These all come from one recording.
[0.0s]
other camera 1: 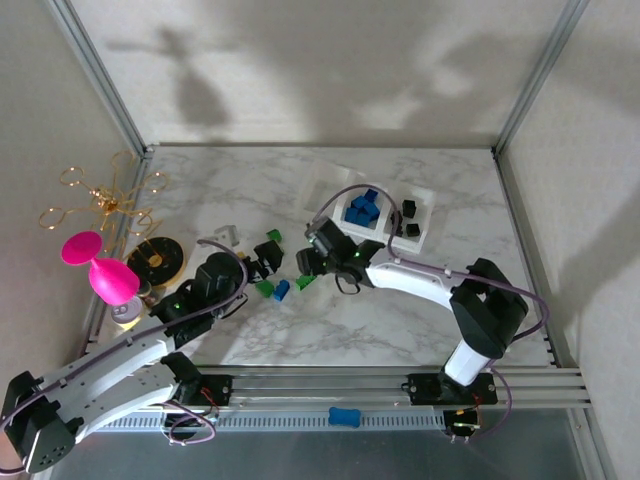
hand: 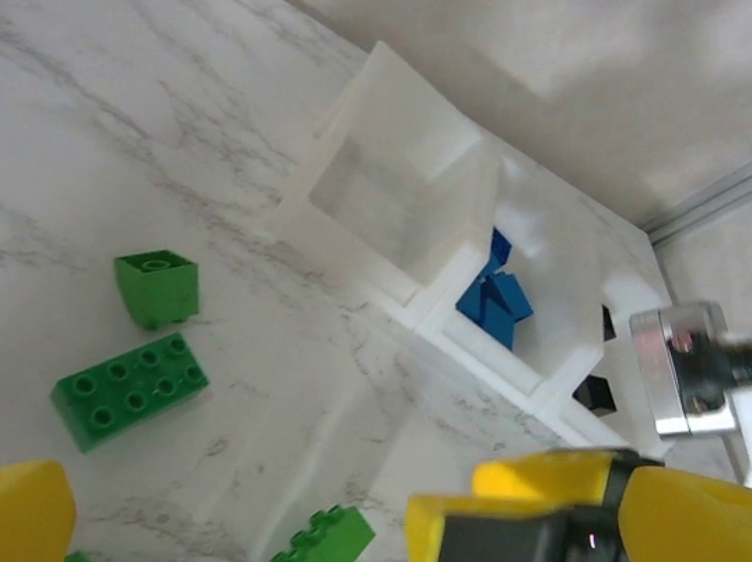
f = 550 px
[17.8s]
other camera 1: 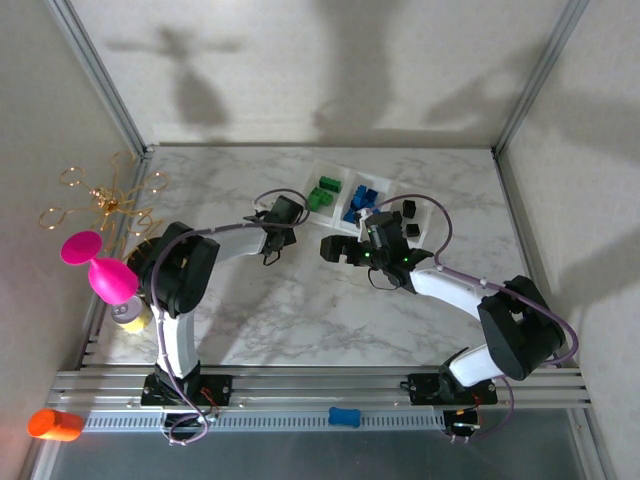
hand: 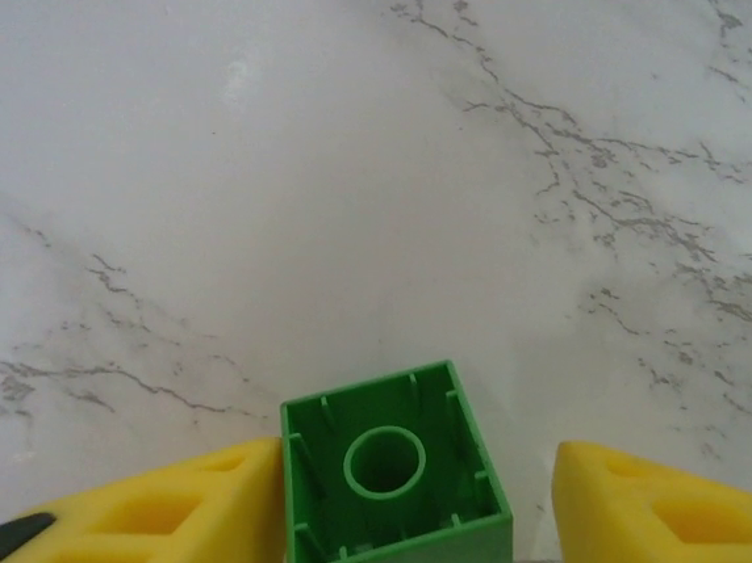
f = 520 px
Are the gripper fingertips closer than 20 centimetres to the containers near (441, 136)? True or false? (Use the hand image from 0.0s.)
False
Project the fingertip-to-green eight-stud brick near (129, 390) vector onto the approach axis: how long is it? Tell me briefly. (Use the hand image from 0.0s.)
About 13.2 centimetres along the axis.
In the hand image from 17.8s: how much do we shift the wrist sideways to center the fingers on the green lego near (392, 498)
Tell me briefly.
0.5 centimetres to the left, more or less.
